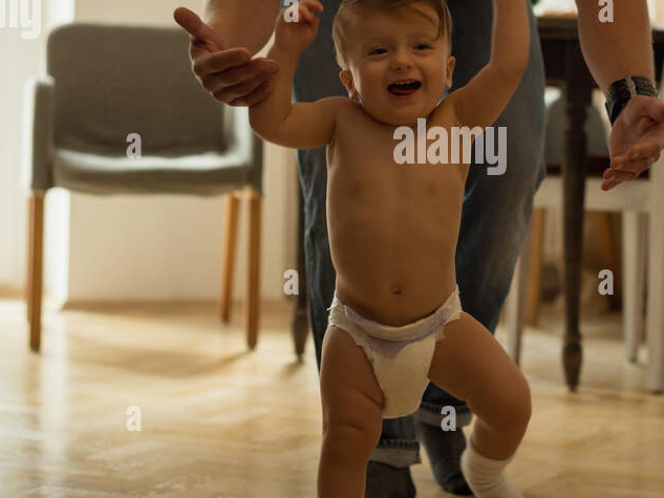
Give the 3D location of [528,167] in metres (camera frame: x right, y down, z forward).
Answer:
(0.28, -0.12, 1.84)

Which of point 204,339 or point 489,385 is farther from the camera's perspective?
point 204,339

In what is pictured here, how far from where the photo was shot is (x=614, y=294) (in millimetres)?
4136

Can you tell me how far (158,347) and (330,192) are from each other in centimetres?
194

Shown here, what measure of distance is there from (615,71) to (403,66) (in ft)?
0.95

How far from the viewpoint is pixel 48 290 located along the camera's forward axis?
436cm

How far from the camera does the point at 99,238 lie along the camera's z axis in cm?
413

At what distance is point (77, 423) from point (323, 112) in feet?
3.86

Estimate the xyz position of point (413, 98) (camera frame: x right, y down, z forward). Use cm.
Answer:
(9, -17, 146)

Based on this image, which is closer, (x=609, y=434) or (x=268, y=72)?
(x=268, y=72)

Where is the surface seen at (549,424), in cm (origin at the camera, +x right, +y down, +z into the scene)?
(42, 34, 251)

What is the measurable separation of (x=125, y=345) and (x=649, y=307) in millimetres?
1350

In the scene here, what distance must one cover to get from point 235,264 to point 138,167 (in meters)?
0.67

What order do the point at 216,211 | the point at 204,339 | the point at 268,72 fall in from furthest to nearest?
the point at 216,211 → the point at 204,339 → the point at 268,72

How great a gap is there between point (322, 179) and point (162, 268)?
8.12 feet

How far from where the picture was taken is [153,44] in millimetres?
3733

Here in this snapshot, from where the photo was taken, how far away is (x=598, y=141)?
3.91 metres

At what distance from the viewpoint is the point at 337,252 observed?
4.98 ft

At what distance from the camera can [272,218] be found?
4.20 m

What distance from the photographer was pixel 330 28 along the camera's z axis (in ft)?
5.76

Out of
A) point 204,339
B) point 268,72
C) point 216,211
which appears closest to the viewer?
point 268,72

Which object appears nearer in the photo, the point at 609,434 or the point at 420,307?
the point at 420,307

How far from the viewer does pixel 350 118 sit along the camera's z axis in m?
1.51
